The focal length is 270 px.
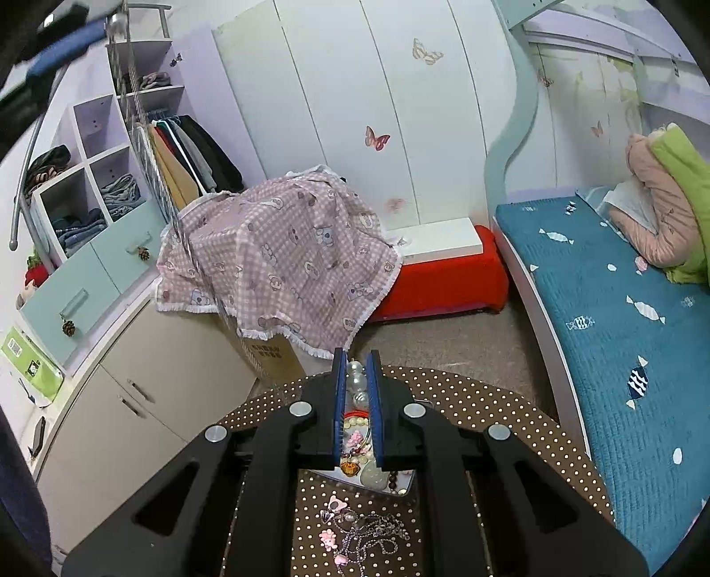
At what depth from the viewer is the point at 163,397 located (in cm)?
75.2

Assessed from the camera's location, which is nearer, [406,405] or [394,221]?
[406,405]

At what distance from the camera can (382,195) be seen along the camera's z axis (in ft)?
4.404

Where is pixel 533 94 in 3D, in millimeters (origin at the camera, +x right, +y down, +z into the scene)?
(834, -902, 823)

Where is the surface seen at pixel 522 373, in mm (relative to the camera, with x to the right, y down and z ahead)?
(692, 348, 934)

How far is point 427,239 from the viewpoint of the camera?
1244 millimetres

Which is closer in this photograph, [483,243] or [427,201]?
[483,243]

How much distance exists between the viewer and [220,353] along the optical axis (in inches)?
42.26

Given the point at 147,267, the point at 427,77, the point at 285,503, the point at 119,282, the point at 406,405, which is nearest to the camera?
the point at 285,503

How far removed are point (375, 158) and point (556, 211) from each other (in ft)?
3.055

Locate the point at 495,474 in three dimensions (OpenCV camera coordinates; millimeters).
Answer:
(36, 48, 51)

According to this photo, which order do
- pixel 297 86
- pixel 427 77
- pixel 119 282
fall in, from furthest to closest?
pixel 297 86, pixel 427 77, pixel 119 282

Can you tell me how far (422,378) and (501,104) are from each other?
50.65 inches

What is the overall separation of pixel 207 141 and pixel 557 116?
1.726 m

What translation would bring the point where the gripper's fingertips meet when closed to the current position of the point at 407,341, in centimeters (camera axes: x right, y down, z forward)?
(25.5, 21.8, 116.2)

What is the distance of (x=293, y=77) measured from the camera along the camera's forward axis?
1.009 m

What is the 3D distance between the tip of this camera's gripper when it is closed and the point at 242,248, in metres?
0.685

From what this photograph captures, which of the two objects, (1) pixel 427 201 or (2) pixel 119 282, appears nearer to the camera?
(2) pixel 119 282

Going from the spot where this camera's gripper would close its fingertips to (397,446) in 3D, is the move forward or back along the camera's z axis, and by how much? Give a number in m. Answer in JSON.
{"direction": "back", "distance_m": 0.061}

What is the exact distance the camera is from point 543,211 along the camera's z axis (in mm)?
1045

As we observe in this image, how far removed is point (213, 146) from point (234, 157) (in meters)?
0.150

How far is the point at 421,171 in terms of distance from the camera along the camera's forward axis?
1230 mm

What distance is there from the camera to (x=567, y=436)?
0.189 meters

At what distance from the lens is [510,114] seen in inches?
36.99

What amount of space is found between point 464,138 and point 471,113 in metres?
0.135

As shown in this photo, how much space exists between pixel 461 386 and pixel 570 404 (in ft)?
1.503

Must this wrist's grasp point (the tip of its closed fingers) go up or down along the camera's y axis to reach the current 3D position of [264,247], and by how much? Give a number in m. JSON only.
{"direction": "up", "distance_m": 0.159}
